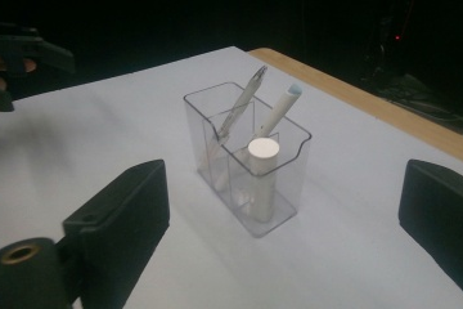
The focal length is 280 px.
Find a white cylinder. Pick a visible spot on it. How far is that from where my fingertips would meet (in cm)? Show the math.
Where the fingertips would meet: pixel (276, 170), depth ≈ 11.2 cm
White cylinder: pixel (263, 147), depth ≈ 24.0 cm
Forward = object depth - fingertip depth = 24.0 - 11.2 = 12.8 cm
Right of the fingertips ≈ -0.2 cm
Down from the fingertips ≈ -1.2 cm
Total distance = sqrt(forward^2 + right^2 + down^2) = sqrt(12.8^2 + (-0.2)^2 + (-1.2)^2) = 12.9 cm
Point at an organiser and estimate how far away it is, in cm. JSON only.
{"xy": [230, 174], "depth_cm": 25.7}
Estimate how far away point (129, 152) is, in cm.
37.1
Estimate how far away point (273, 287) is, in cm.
23.9
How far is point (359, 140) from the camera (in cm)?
39.8
